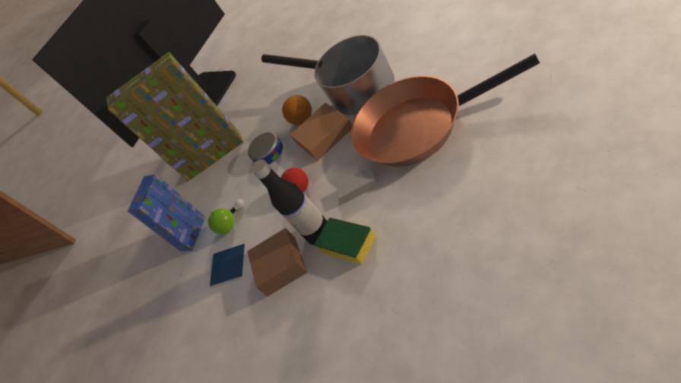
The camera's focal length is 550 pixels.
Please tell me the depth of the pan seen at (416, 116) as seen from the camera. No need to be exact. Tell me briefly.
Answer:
Somewhere near 1195 mm.
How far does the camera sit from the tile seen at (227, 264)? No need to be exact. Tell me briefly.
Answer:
1192 mm or so.
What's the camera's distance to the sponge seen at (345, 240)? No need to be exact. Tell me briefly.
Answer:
Estimated at 1046 mm.
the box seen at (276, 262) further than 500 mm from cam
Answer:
yes
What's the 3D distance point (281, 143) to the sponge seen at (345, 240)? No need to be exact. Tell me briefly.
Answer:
Close to 394 mm.
